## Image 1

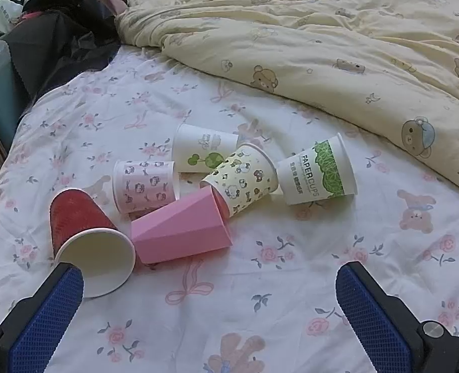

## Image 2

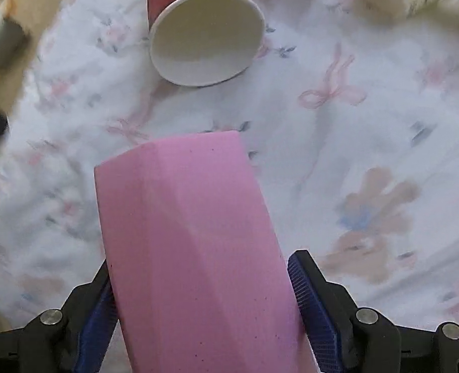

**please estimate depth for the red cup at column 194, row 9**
17.7 cm

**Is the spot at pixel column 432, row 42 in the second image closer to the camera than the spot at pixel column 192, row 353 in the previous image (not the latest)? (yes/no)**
Yes

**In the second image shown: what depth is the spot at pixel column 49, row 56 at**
29.5 cm

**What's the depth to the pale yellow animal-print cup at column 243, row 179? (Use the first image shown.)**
33.7 cm

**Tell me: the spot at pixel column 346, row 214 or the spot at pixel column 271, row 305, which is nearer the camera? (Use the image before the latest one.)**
The spot at pixel column 271, row 305

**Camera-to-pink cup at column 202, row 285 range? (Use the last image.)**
7.7 cm

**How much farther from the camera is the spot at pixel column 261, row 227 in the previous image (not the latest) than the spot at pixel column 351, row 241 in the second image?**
16.6 cm

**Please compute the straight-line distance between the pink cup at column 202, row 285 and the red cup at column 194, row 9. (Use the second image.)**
17.3 cm

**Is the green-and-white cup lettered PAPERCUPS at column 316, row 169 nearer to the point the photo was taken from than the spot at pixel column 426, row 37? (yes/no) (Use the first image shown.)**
Yes

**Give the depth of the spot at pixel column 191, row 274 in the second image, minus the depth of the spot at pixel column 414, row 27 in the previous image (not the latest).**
-45.9 cm

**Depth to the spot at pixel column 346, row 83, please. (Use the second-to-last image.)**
42.4 cm

